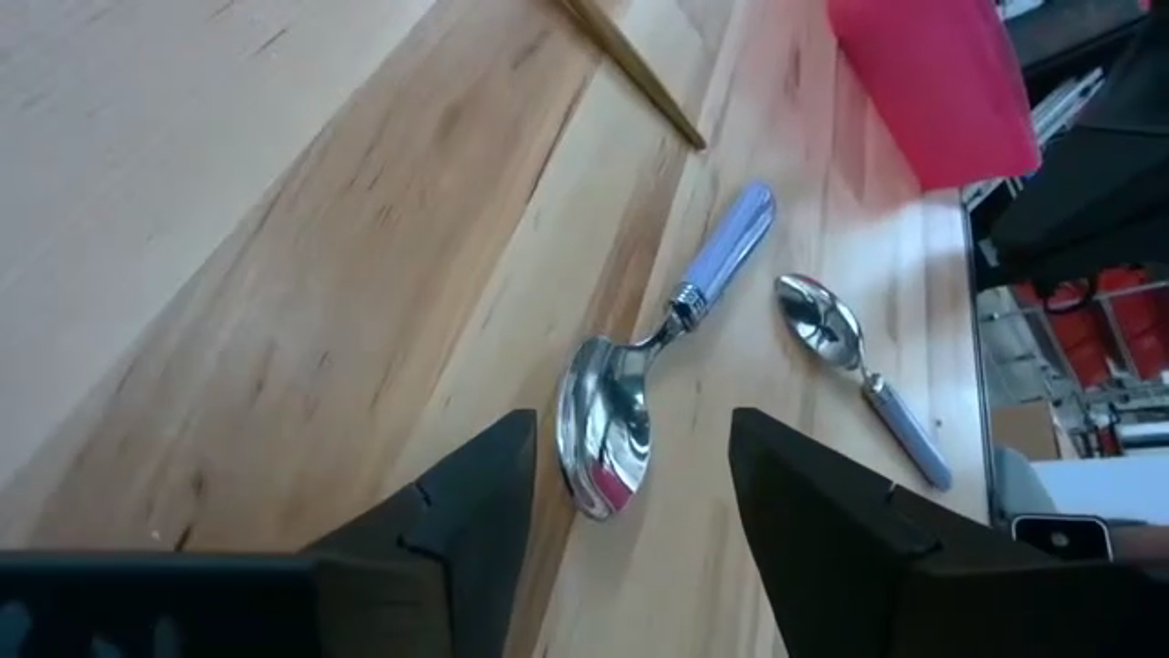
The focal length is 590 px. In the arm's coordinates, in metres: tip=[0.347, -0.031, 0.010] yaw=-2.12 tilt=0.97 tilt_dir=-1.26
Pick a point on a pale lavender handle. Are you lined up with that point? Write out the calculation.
Pale lavender handle: at (733, 247)
Going straight down, the gripper lands at: (551, 451)
Gap right in the picture ~ 0.073 m
Gap up in the picture ~ 0.072 m
Picture right, in the arm's axes = (cos(yaw), sin(yaw)) = (cos(-2.12), sin(-2.12)) = (-0.522, -0.853)
Picture up, in the arm's axes = (-sin(yaw), cos(yaw)) = (0.853, -0.522)
Move = gap right * picture right + gap up * picture up = 0.073 * (-0.522, -0.853) + 0.072 * (0.853, -0.522) = (0.023, -0.100) m
Target = tip + move = (0.347, -0.031) + (0.023, -0.100) = (0.370, -0.131) m
Distance to move = sqrt(0.023**2 + (-0.100)**2) = 0.103 m
Lined up (within 0.02 m)? 0.103 >= 0.02, so no
